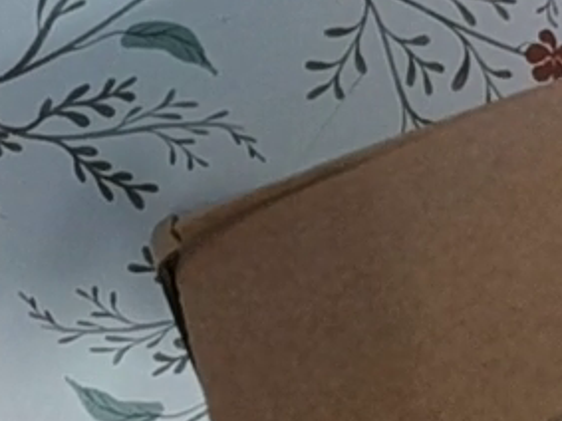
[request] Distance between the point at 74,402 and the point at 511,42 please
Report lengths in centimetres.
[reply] ~16.8 cm
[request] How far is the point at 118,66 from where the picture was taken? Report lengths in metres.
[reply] ~0.177 m
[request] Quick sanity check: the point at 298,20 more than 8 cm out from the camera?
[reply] yes
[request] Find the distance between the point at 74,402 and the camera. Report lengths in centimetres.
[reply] ~18.5 cm
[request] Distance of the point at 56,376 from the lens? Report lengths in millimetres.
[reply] ~183 mm
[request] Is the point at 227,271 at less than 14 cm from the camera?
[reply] yes
